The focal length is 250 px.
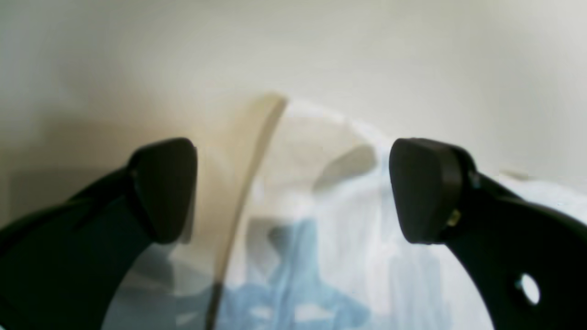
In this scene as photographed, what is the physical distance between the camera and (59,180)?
0.119 meters

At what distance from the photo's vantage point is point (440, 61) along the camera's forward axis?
0.162m

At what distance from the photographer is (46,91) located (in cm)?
12.1

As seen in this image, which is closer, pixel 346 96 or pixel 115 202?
pixel 115 202

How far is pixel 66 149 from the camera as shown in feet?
0.395

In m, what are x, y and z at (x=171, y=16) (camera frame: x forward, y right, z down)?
(0.136, -0.070, -0.084)

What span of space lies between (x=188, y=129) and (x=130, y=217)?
0.073 m

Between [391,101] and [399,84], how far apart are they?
12 millimetres

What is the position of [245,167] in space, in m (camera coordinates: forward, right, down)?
(0.135, -0.029, 0.000)

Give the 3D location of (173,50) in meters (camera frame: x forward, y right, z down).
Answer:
(0.134, -0.068, -0.064)

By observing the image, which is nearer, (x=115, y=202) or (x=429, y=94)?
(x=115, y=202)

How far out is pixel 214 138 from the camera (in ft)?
0.437

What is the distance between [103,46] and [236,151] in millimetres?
87

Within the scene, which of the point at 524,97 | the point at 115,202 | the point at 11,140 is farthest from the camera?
the point at 524,97

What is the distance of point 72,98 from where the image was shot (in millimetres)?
123

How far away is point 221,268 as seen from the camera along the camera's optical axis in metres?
0.127

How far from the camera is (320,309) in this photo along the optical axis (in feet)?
0.436

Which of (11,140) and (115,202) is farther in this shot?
(11,140)

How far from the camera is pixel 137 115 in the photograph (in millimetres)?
128

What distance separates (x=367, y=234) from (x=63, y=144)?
0.163 m

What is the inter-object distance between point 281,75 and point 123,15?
89 millimetres

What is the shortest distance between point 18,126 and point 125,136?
48 mm

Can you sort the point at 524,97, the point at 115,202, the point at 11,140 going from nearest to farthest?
the point at 115,202 → the point at 11,140 → the point at 524,97
